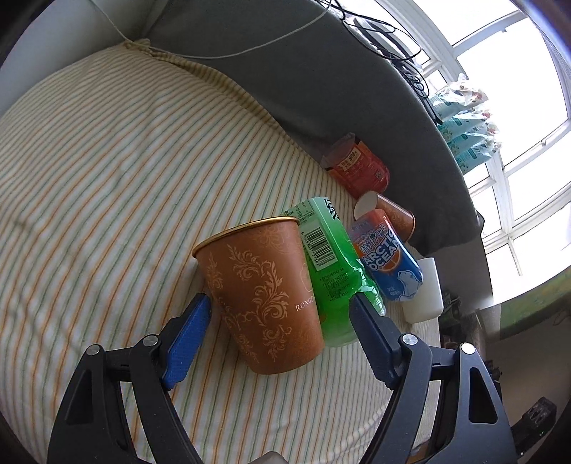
The striped cushion seen at (135,154) stays where it is. Does the green bottle need to move up or down in the image to get there? Answer: Up
Consider the striped cushion seen at (135,154). Is the green bottle to its right or its left in the image? Answer: Right
Is the cup to the right of the striped cushion seen at (135,154) or to the left of it, in the image? Answer: Right
I'm curious, is the cup wider than 0.033 m? (Y/N) Answer: Y
Answer down or up: on screen, which way is the cup from the striped cushion seen at (135,154)? Answer: Down
